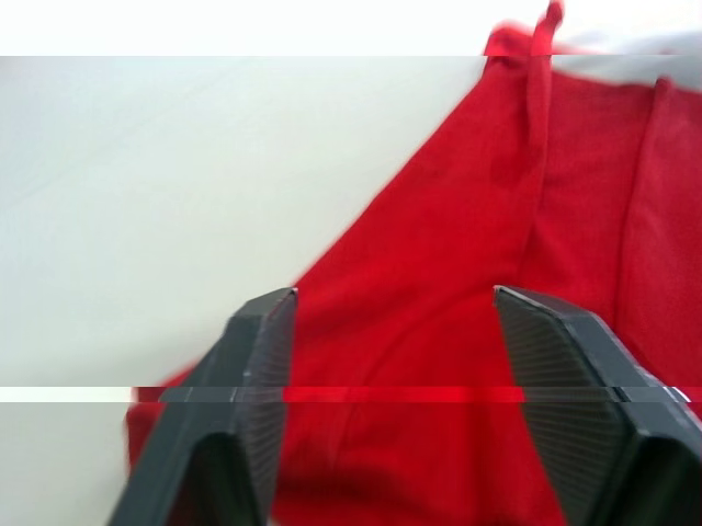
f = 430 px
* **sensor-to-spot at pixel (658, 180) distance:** 10 in.
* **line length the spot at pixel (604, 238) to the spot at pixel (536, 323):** 6 in.
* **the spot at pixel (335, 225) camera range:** 10 in.
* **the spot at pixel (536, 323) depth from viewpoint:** 3 in.
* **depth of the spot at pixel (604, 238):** 8 in.
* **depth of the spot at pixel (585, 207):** 9 in.
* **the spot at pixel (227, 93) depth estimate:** 15 in.
